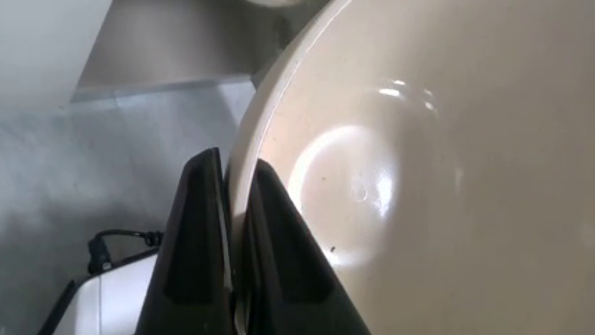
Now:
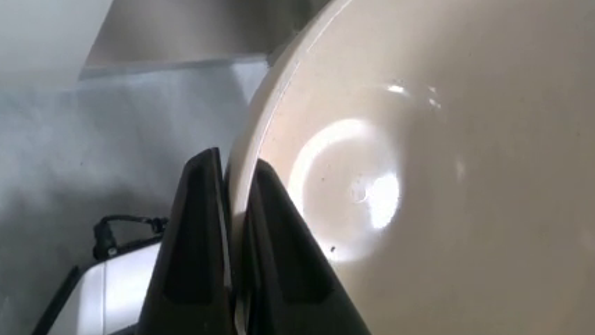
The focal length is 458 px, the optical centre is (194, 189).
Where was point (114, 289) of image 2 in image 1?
[110, 301]
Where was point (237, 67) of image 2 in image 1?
[223, 87]
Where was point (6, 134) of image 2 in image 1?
[1, 157]
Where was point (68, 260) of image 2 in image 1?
[64, 279]
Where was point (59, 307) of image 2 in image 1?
[55, 322]
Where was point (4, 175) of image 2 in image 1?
[0, 198]
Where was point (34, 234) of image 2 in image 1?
[29, 254]
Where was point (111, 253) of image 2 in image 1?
[106, 268]
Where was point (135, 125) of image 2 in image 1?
[127, 146]
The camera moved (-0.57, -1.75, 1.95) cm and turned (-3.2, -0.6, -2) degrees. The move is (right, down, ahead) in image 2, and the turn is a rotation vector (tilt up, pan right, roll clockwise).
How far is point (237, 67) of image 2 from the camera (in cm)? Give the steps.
Same point in image 1: (223, 87)
Lens distortion: small
Without the rotation = (223, 87) rotated by (3.2, 0.6, 2) degrees = (232, 61)
Parallax in y = 61 − 67 = -6 px, too small to triangulate
Estimated depth ≈ 98.5 cm
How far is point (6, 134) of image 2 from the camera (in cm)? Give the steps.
Same point in image 1: (1, 157)
Lens distortion: small
Without the rotation = (1, 157) rotated by (3.2, 0.6, 2) degrees = (7, 125)
Parallax in y = 125 − 134 = -9 px, too small to triangulate
Estimated depth ≈ 75.8 cm
